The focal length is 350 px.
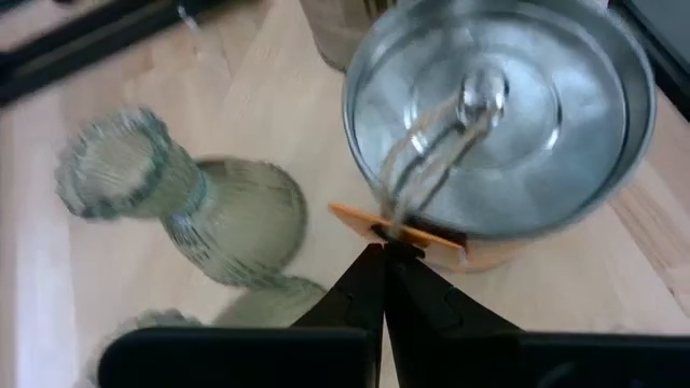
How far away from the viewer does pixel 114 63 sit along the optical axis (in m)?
0.475

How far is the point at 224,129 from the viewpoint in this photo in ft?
0.725

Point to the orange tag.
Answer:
(356, 217)

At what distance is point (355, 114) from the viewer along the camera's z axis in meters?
0.132

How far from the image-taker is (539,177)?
118mm

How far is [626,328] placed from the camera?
26.6cm

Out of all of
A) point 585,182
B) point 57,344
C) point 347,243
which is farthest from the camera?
point 57,344

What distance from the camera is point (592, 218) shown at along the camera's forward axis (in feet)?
0.970

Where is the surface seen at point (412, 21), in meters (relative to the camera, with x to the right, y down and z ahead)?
(0.024, -0.067, 0.131)

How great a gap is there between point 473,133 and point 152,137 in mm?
107

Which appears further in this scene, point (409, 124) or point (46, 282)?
point (46, 282)

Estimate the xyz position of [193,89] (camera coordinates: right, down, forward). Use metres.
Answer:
(-0.193, -0.134, 0.433)

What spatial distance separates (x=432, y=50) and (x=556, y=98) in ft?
0.156

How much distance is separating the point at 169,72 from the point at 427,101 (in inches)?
17.02

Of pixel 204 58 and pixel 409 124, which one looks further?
pixel 204 58

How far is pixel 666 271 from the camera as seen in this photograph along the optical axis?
0.894 ft

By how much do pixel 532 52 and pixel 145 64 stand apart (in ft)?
1.623

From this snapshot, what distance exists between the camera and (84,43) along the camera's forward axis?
0.468 m
